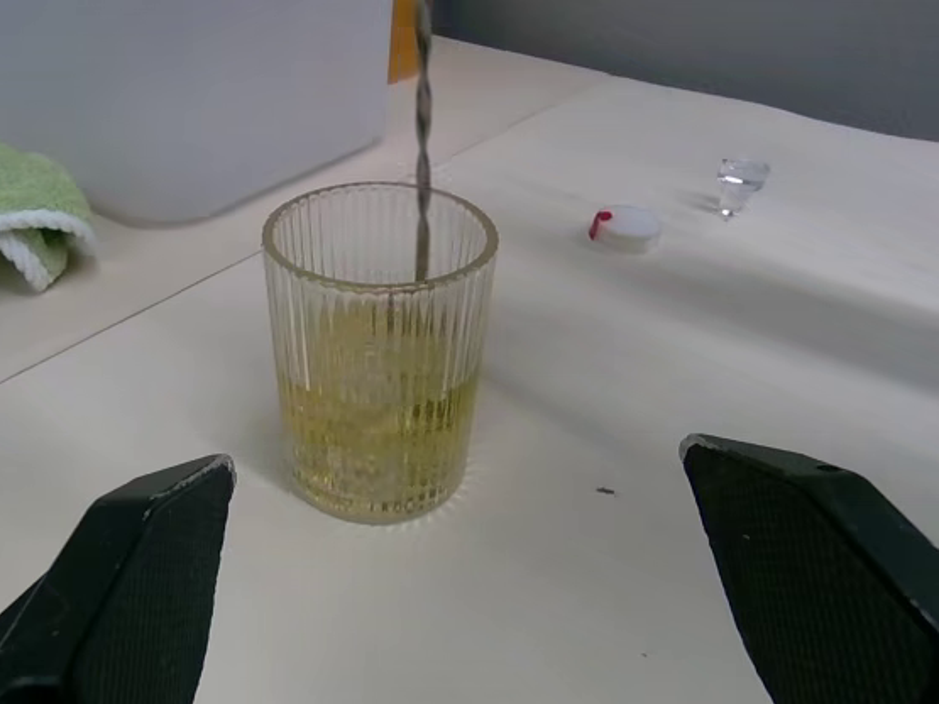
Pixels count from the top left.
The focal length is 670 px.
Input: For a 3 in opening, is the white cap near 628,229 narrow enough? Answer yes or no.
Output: yes
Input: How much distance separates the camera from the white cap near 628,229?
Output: 382 mm
